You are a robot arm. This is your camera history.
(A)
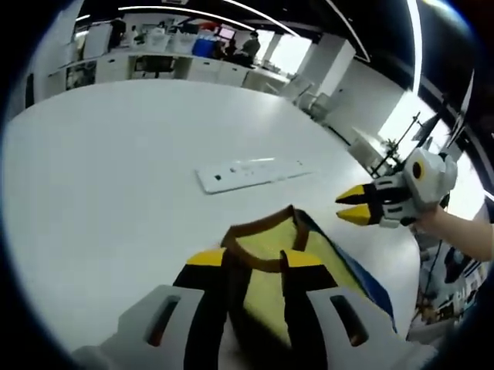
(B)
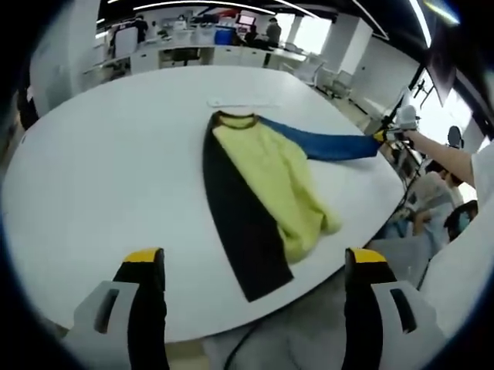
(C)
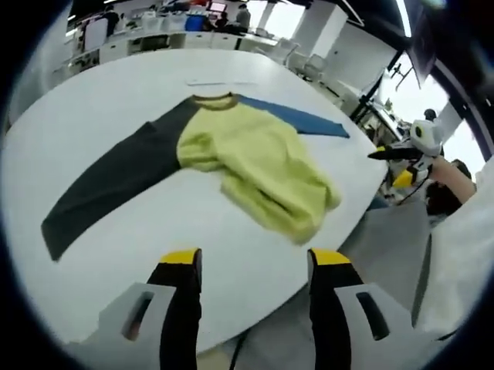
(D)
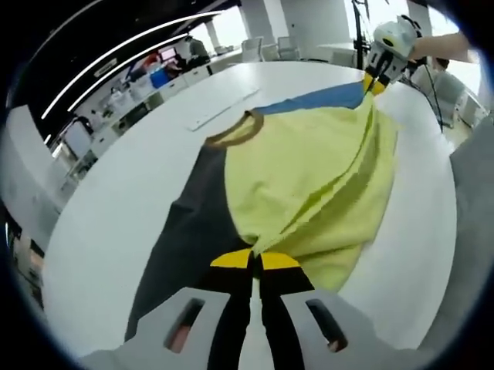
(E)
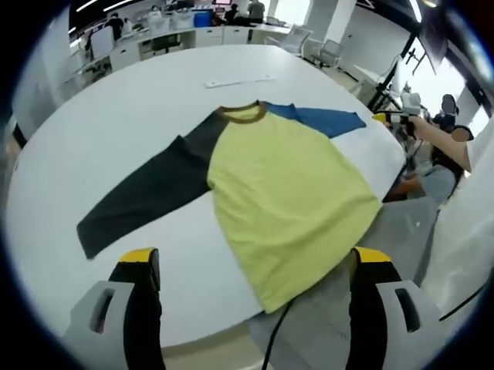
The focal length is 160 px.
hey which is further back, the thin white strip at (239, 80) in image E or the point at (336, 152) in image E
the thin white strip at (239, 80) in image E
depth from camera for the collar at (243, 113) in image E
around 40.3 cm
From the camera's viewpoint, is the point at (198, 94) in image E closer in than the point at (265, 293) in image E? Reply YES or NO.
NO
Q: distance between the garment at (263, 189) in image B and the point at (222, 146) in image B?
around 14.7 cm
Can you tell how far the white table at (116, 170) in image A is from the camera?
around 18.6 cm
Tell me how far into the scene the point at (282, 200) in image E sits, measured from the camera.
around 29.6 cm
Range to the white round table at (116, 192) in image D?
around 31.2 cm
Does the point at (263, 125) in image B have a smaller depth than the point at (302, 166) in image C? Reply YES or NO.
NO
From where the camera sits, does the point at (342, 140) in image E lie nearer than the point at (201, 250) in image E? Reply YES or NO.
NO
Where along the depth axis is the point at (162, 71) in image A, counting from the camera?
around 192.8 cm
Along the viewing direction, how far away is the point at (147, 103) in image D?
around 223.2 cm
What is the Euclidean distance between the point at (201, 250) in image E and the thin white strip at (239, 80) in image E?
around 55.0 cm
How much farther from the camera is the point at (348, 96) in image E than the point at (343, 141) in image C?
14.4 cm
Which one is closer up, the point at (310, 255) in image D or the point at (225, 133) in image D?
the point at (310, 255) in image D
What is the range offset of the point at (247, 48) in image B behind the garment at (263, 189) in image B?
around 148.3 cm
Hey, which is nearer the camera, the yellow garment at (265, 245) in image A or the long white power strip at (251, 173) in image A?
the yellow garment
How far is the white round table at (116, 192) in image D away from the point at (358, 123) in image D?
around 57.8 cm
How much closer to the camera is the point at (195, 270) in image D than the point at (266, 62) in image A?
351.7 cm
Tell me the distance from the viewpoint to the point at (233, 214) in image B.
around 28.8 cm
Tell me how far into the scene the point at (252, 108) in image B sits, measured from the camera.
around 54.9 cm
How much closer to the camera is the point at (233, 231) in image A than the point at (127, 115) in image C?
8.8 cm
